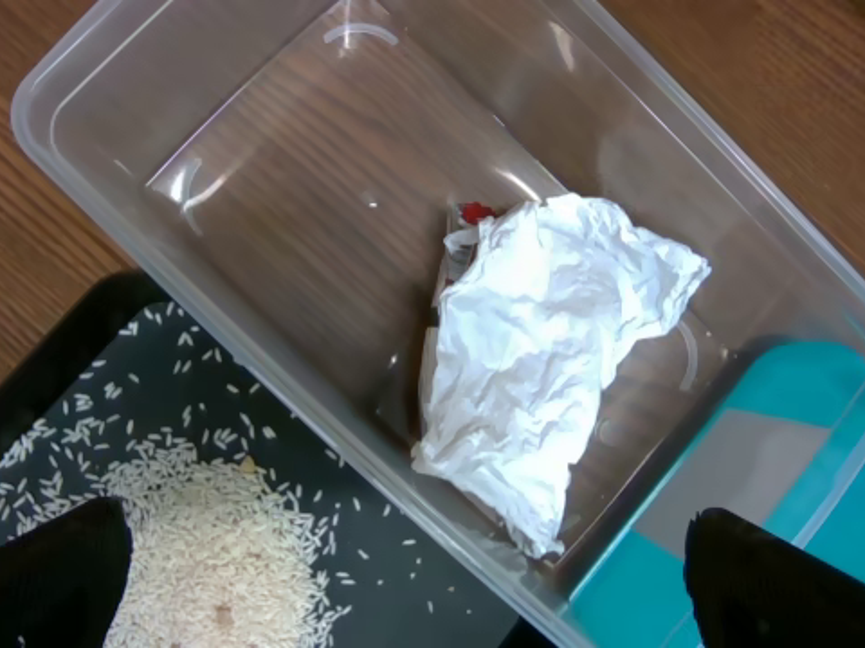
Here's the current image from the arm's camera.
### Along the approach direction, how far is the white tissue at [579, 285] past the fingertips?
approximately 0.186 metres

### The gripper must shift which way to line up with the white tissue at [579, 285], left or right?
right

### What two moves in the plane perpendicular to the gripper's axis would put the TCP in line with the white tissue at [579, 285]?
right: 0.080 metres, down: 0.032 metres

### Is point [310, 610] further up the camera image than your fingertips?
no

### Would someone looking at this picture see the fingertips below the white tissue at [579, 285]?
yes

